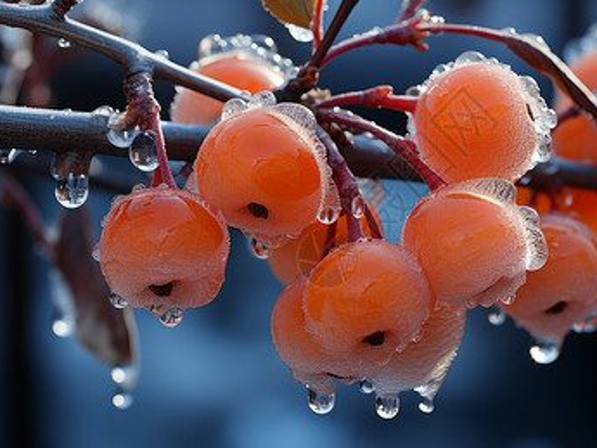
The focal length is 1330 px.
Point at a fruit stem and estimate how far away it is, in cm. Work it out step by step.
Pixel: (386, 139)
Edge pixels: (319, 109), (443, 180)
Apparent size = √((443 - 319)² + (180 - 109)²) = 143 px
Physical size ≈ 1.7 cm
Distance = focal length × physical size / apparent size = 1330 × 1.7 / 143 = 15.8 cm
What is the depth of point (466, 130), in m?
0.152
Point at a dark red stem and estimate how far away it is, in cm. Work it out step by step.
Pixel: (371, 99)
Edge pixels: (317, 102), (416, 99)
Apparent size = √((416 - 317)² + (102 - 99)²) = 99 px
Physical size ≈ 1.2 cm
Distance = focal length × physical size / apparent size = 1330 × 1.2 / 99 = 16.1 cm
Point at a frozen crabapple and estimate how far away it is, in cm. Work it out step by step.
Pixel: (561, 286)
Edge pixels: (537, 360), (580, 222)
Apparent size = √((580 - 537)² + (360 - 222)²) = 145 px
Physical size ≈ 1.9 cm
Distance = focal length × physical size / apparent size = 1330 × 1.9 / 145 = 17.4 cm
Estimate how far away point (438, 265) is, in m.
0.147
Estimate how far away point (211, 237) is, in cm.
14.7
